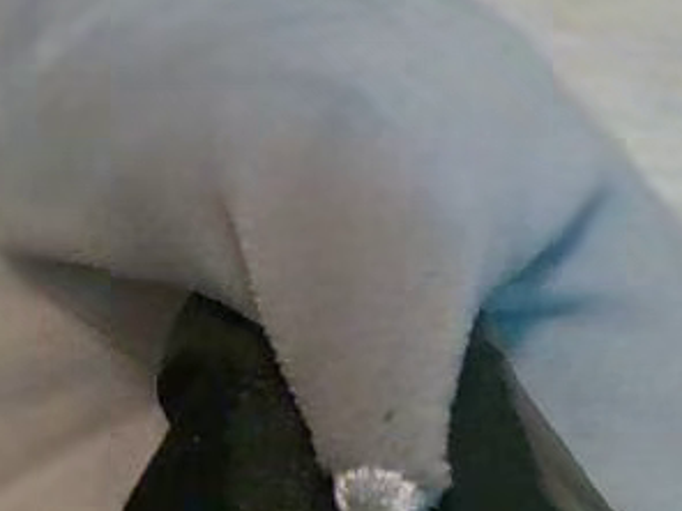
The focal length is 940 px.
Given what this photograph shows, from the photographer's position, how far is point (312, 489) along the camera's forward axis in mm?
62

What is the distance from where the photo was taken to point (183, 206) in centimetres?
8.3

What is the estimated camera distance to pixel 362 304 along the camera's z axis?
0.221ft

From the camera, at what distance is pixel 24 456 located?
0.391ft

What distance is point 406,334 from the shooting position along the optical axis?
6.6 centimetres

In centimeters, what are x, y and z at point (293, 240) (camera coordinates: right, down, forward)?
(-0.4, -0.1, 7.1)

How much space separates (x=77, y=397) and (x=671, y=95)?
53.1 cm

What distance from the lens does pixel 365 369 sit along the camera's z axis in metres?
0.065

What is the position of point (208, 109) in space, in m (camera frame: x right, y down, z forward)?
(-0.012, -0.014, 0.087)

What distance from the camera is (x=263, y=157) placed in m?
0.077

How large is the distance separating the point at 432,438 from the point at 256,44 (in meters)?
0.048

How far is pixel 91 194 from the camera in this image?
103 mm

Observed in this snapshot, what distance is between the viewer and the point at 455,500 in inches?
2.43

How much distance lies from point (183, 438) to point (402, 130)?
30 mm

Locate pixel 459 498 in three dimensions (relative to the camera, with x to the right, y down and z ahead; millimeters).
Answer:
(8, 16, 62)
